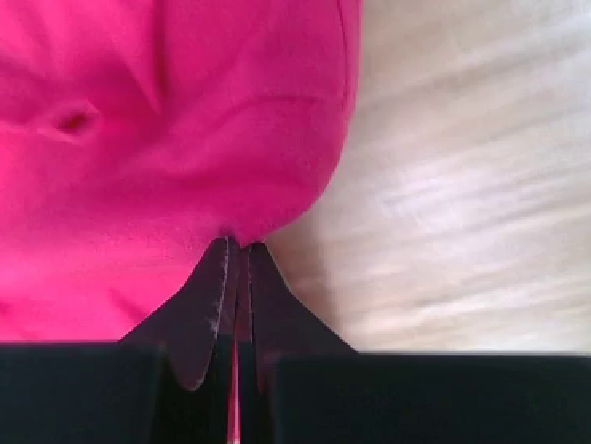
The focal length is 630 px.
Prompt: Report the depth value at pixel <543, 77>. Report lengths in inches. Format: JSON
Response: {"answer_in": 7.0}

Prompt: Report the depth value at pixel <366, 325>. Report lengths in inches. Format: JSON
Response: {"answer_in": 9.1}

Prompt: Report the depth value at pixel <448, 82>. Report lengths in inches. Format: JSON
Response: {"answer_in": 7.2}

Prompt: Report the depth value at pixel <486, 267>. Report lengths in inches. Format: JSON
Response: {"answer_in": 8.3}

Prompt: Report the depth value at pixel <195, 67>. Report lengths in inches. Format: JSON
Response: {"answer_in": 7.4}

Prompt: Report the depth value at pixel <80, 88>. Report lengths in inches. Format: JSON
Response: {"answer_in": 7.7}

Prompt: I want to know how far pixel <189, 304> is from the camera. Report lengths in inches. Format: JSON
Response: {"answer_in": 4.0}

